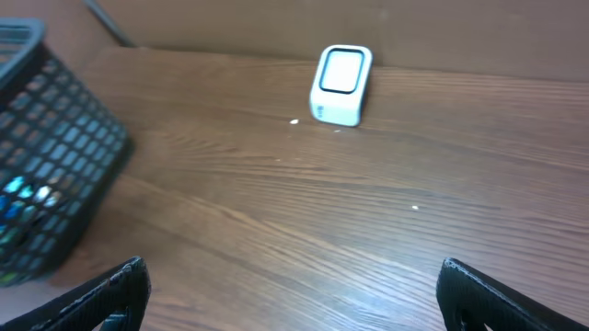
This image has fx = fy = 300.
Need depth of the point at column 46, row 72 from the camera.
467 millimeters.
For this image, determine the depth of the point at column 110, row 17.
852 millimeters.
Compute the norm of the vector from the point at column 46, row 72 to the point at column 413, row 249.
624 millimeters.
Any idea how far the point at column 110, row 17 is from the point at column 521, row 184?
1057 millimeters.
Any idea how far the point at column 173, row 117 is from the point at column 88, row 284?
680 millimeters.
